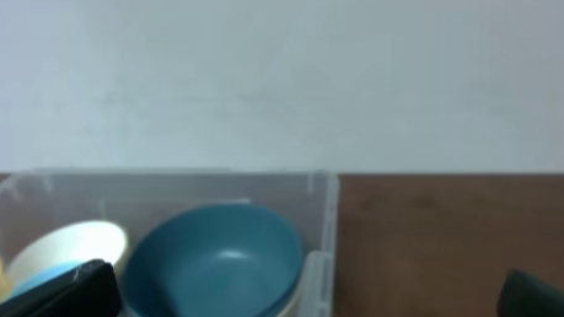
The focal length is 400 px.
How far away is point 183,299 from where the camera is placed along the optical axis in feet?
1.390

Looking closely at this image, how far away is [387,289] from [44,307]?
0.425m

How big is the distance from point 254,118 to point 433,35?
0.290 m

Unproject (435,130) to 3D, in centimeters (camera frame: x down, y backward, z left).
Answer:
(-4.2, -59.8, -23.6)

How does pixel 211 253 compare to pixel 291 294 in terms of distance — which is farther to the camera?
pixel 211 253

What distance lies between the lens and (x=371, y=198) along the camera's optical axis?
1.993 feet

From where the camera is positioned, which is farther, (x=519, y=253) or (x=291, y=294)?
(x=519, y=253)

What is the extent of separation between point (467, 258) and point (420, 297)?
0.088 metres

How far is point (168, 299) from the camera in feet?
1.365

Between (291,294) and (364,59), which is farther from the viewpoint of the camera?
(364,59)

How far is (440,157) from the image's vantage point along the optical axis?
2.032 ft

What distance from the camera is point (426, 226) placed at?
0.534 meters

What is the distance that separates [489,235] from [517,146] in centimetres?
17.1

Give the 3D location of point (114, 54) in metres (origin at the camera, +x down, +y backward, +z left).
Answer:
(-0.160, -0.624, 0.257)

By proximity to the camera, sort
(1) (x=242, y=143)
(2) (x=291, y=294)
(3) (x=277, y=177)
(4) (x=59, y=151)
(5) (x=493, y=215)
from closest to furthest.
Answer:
(2) (x=291, y=294) → (3) (x=277, y=177) → (5) (x=493, y=215) → (1) (x=242, y=143) → (4) (x=59, y=151)

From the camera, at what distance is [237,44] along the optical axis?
0.580 metres

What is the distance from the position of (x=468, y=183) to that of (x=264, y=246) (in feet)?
1.163

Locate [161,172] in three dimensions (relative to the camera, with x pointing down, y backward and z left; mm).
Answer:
(16, -461, 136)

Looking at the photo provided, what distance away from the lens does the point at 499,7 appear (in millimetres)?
498

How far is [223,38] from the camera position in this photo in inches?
22.80

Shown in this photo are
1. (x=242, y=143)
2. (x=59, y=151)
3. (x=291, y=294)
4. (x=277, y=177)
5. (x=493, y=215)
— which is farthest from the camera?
(x=59, y=151)

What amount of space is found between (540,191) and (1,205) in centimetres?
69.6

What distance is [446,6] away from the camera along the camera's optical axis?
0.508 m
